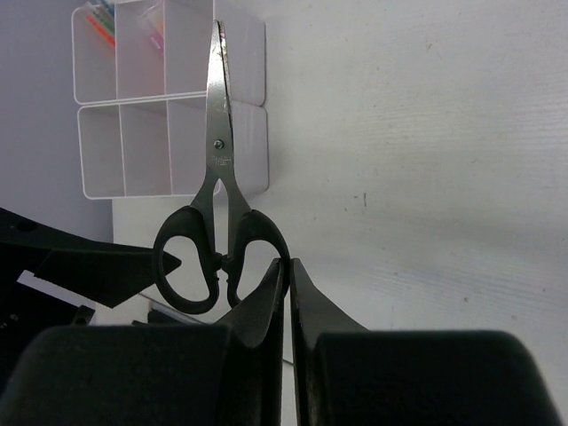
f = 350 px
Is pixel (x=45, y=200) less than 100 cm away from where the picture was taken? Answer yes or no.
Answer:
Yes
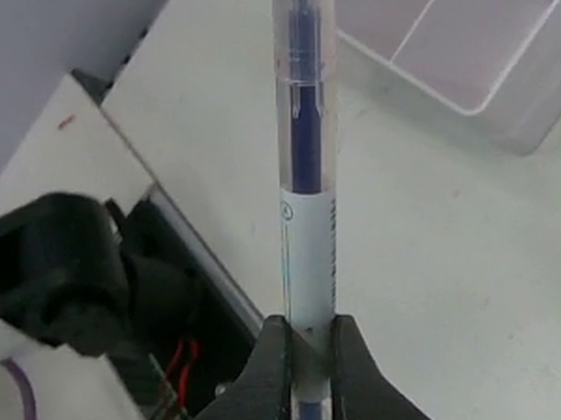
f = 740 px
Is pixel (x=430, y=203) less than 21 cm away from where the picture was taken? Answer yes or no.
Answer:
No
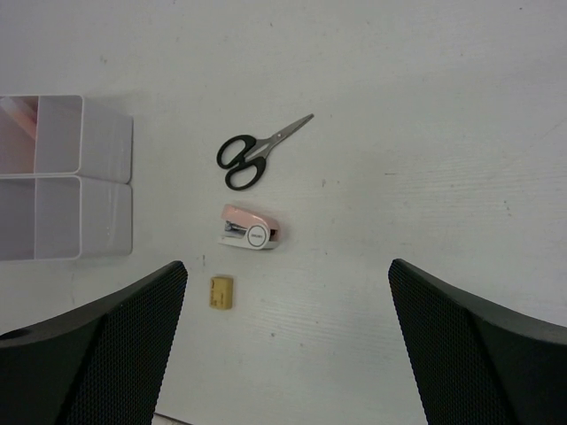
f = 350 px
Is pixel (x=143, y=127) less than 20 cm away from where the picture was taken? Answer yes or no.
Answer:
No
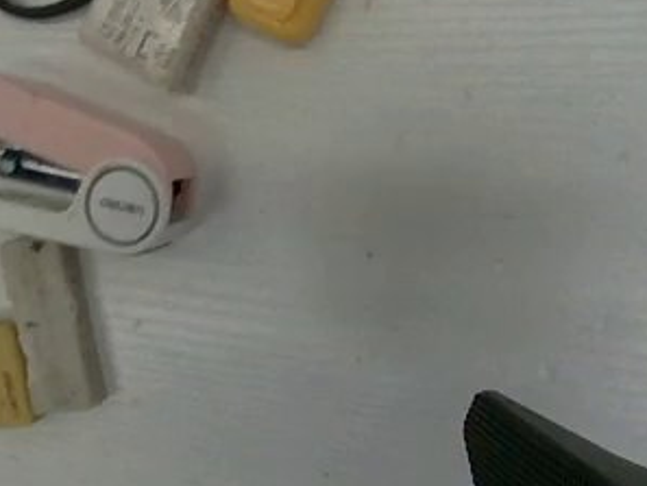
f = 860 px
Is pixel (x=234, y=232) less than 40 cm away from where the picture was taken? Answer yes or no.
Answer:
Yes
